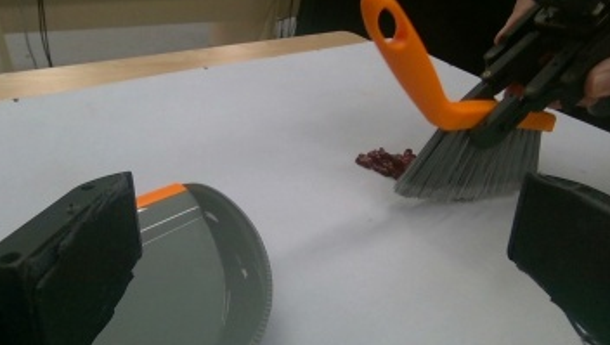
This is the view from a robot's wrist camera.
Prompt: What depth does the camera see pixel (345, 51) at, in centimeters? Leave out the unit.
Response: 60.5

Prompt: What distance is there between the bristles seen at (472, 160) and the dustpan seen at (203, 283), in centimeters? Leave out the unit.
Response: 21.8

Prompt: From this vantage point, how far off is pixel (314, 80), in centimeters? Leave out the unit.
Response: 48.4

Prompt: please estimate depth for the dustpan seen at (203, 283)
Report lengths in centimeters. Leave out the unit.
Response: 21.1

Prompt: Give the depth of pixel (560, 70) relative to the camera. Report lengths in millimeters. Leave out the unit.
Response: 261

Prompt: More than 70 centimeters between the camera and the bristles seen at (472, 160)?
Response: no

